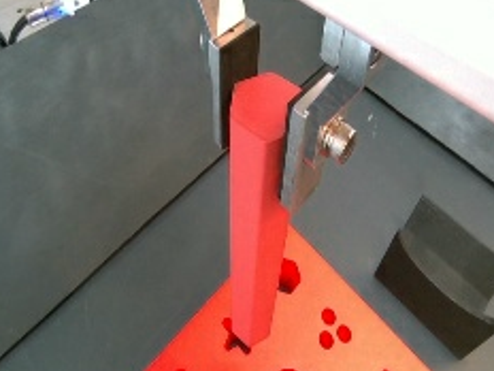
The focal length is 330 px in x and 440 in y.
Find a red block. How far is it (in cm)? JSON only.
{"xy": [258, 222], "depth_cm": 16.1}
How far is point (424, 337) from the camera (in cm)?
39.5
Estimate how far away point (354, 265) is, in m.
0.44
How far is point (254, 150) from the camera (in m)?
0.14
